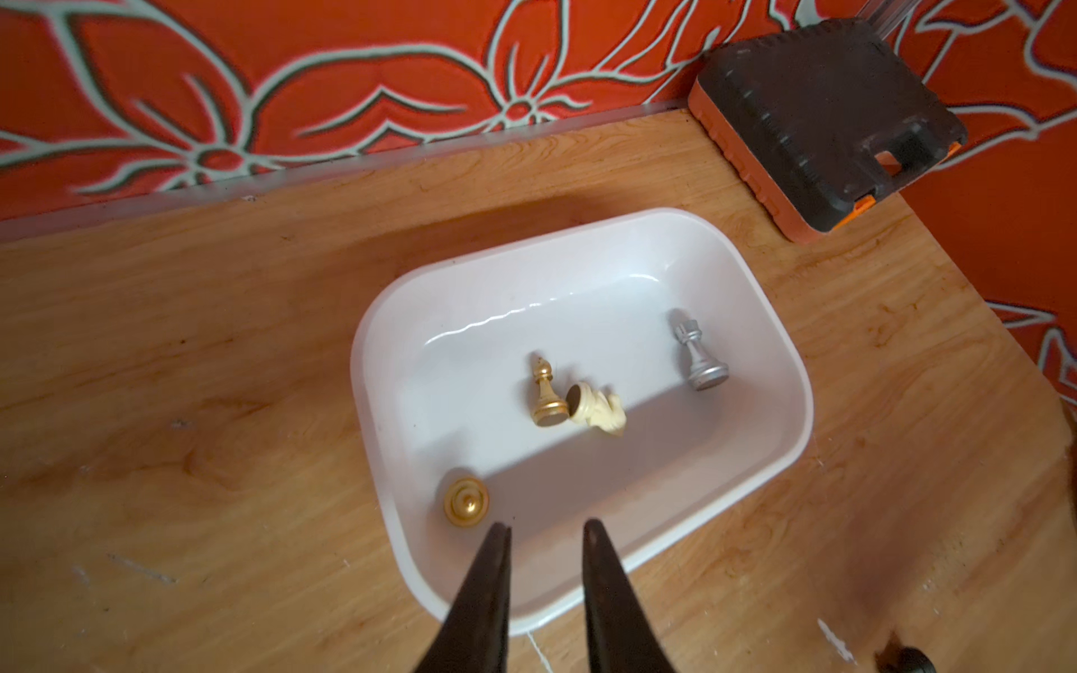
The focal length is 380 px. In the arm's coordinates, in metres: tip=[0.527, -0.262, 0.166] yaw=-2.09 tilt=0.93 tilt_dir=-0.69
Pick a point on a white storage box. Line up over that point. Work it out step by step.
White storage box: at (582, 262)
Going straight down, the gripper lands at: (489, 525)
Offset right in the image ≈ 0.050 m
Offset up in the image ≈ 0.153 m
Image right, in the arm's axes = (cos(yaw), sin(yaw)) = (cos(-2.09), sin(-2.09)) = (-0.496, -0.868)
Image up, in the arm's axes = (-sin(yaw), cos(yaw)) = (0.868, -0.496)
Move = offset right × image right + offset up × image up = 0.050 × (-0.496, -0.868) + 0.153 × (0.868, -0.496) = (0.108, -0.119) m
Target = tip + move = (0.527, -0.262) + (0.108, -0.119) = (0.635, -0.381) m
Distance to move = √(0.108² + (-0.119)²) = 0.161 m
Lined up before moving (within 0.02 m)? 0.161 ≥ 0.02, so no
